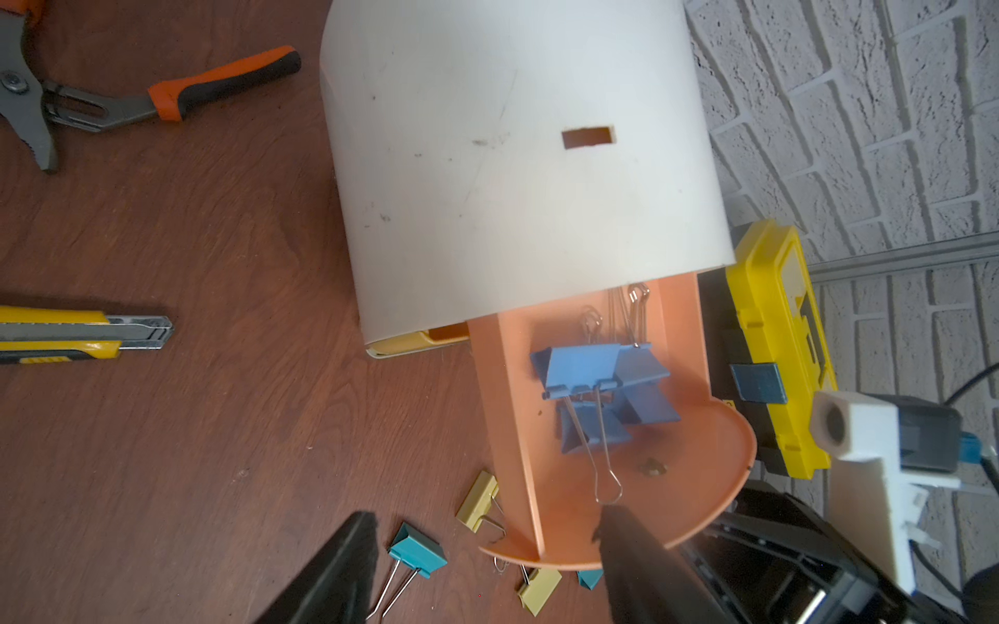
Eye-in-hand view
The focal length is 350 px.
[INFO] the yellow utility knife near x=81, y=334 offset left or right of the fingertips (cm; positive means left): 24
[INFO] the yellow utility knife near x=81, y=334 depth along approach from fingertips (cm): 12
